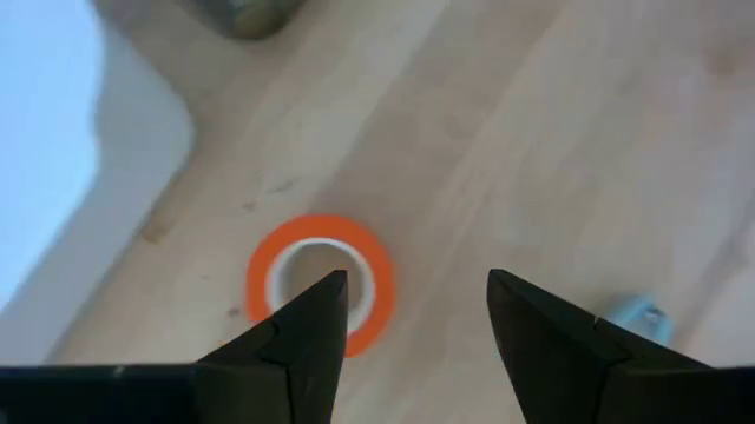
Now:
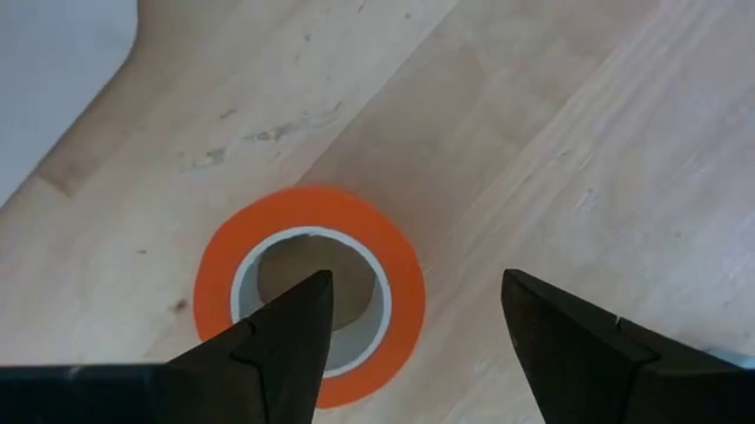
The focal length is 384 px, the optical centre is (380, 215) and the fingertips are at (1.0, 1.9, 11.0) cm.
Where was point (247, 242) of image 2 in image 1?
[274, 255]
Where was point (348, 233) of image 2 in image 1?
[341, 240]
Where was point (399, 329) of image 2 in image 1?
[381, 302]
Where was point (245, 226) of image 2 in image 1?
[272, 245]
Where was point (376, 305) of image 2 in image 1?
[365, 290]
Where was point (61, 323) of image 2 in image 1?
[155, 333]
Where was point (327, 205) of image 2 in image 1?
[323, 223]
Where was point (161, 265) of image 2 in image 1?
[219, 285]
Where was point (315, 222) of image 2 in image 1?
[318, 234]
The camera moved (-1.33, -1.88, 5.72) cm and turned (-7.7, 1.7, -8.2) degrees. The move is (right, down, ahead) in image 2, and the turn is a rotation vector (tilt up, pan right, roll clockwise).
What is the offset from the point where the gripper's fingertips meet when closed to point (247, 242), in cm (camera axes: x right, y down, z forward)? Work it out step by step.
Match in image 1: (274, 255)
Lens distortion: small
Corrected for the turn = (274, 255) rotated by (7.7, -1.7, 8.2) degrees = (261, 187)
Shift in y = 187 − 242 = -55 px
Pixels from centre = 187 − 215 = -28 px
Depth = (focal length × move down − pixels from centre × move ahead) ÷ shift = (384 × (-1.88) − (-28) × 5.72) ÷ (-55) = (-721.92 − (-160.16)) ÷ (-55) = -561.76 ÷ (-55) = 10.2 cm
Right of the camera = (x − centre x) × depth ÷ focal length = (247 − 380) × 10.2 ÷ 384 = -3.5 cm
Down from the camera = (y − centre y) × depth ÷ focal length = (242 − 215) × 10.2 ÷ 384 = 0.7 cm
Offset = (right, down, depth) − fingertips = (-3.5, 0.7, 10.2) − (1.0, 1.9, 11.0) = (-4.5, -1.2, -0.8) cm
Between the fingers? maybe
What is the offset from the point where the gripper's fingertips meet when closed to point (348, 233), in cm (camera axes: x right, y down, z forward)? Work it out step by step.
Match in image 1: (341, 240)
Lens distortion: small
Corrected for the turn = (341, 240) rotated by (7.7, -1.7, 8.2) degrees = (330, 182)
Shift in y = 182 − 233 = -51 px
Pixels from centre = 182 − 215 = -33 px
Depth = (focal length × move down − pixels from centre × move ahead) ÷ shift = (384 × (-1.88) − (-33) × 5.72) ÷ (-51) = (-721.92 − (-188.76)) ÷ (-51) = -533.16 ÷ (-51) = 10.5 cm
Right of the camera = (x − centre x) × depth ÷ focal length = (348 − 380) × 10.5 ÷ 384 = -0.9 cm
Down from the camera = (y − centre y) × depth ÷ focal length = (233 − 215) × 10.5 ÷ 384 = 0.5 cm
Offset = (right, down, depth) − fingertips = (-0.9, 0.5, 10.5) − (1.0, 1.9, 11.0) = (-1.9, -1.4, -0.5) cm
Between the fingers? maybe
